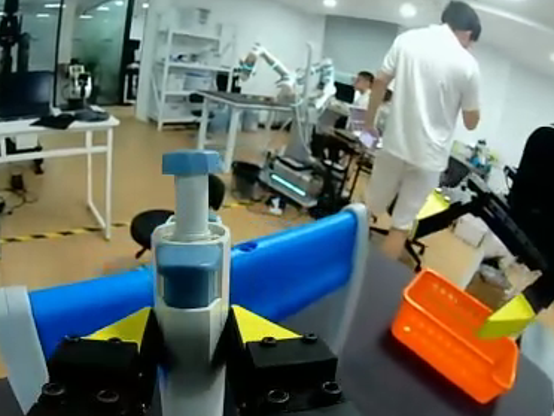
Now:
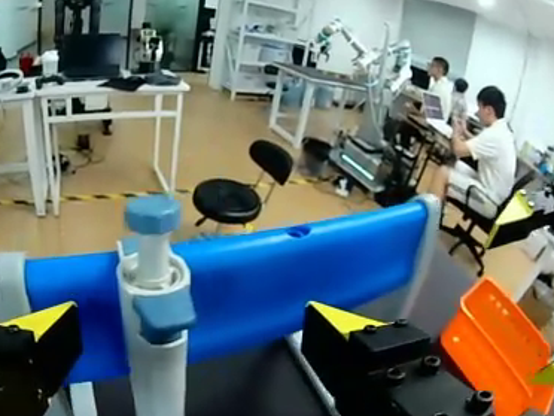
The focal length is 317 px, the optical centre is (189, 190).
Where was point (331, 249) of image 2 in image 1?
[277, 260]
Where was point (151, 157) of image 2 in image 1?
[84, 193]
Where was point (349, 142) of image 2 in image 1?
[278, 162]
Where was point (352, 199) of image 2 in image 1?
[286, 216]
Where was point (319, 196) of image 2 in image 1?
[253, 217]
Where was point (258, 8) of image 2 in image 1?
[182, 37]
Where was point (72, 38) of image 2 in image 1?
[2, 76]
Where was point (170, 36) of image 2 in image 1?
[96, 70]
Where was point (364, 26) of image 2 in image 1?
[286, 47]
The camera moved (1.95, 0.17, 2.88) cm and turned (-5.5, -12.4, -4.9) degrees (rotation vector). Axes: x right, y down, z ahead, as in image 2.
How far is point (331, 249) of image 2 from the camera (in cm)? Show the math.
In image 1: (277, 260)
Lens distortion: too large to triangulate
Depth: about 15.8 cm
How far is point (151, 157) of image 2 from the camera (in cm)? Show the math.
In image 1: (84, 193)
Lens distortion: small
Corrected for the turn = (84, 193) rotated by (5.5, 12.4, 4.9) degrees = (157, 157)
Disparity in x = 157 - 151 = 6 px, too small to triangulate
Depth: about 252.1 cm
